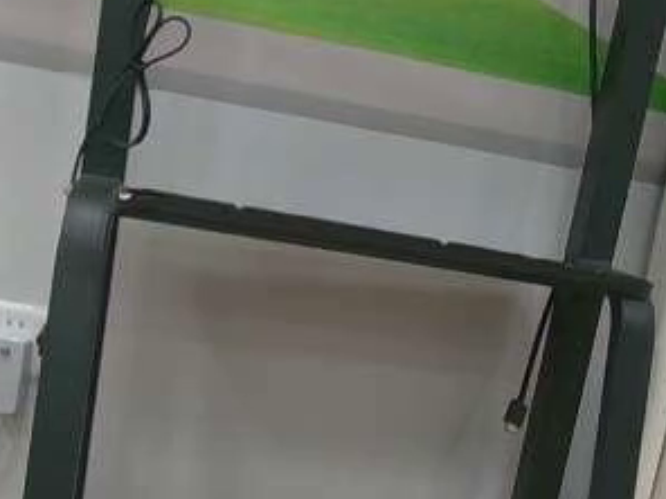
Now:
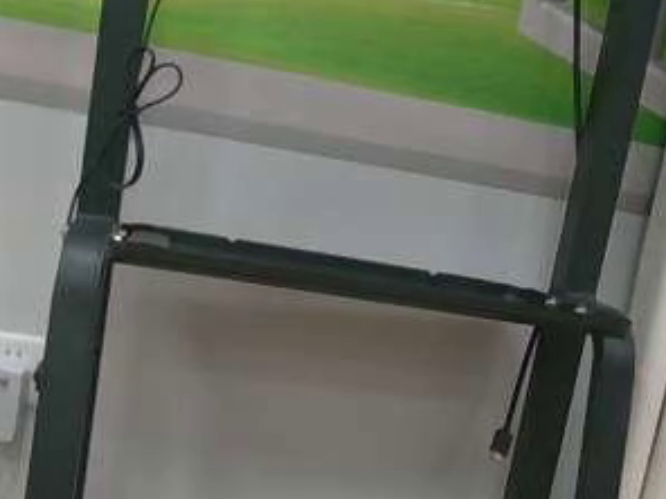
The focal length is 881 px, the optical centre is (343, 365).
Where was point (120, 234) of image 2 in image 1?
[125, 195]
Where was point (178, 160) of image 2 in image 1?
[184, 124]
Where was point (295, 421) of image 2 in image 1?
[303, 395]
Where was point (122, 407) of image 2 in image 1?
[126, 380]
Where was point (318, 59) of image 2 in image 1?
[327, 22]
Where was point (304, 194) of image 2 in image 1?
[313, 161]
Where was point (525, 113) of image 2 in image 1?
[538, 79]
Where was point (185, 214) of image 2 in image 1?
[191, 181]
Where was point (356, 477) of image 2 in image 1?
[365, 453]
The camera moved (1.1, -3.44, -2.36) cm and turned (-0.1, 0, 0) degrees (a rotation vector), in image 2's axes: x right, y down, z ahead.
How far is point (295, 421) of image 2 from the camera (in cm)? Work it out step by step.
Match in image 1: (303, 395)
Lens distortion: small
With the camera's turn undone = (303, 395) rotated by (0.1, 0, 0) degrees = (303, 393)
Parallax in y = 393 - 421 = -28 px
Pixels from centre = 393 - 365 = 28 px
Depth = (focal length * move down - pixels from centre * move ahead) / parallax = (881 * (-3.44) - 28 * (-2.36)) / (-28) = (-3030.64 - (-66.08)) / (-28) = -2964.56 / (-28) = 105.9 cm
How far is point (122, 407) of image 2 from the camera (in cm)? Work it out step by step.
Match in image 1: (126, 380)
Lens distortion: small
With the camera's turn undone = (126, 380) rotated by (0.1, 0, 0) degrees = (126, 378)
Parallax in y = 378 - 407 = -29 px
Pixels from centre = 378 - 365 = 13 px
Depth = (focal length * move down - pixels from centre * move ahead) / parallax = (881 * (-3.44) - 13 * (-2.36)) / (-29) = (-3030.64 - (-30.68)) / (-29) = -2999.96 / (-29) = 103.4 cm
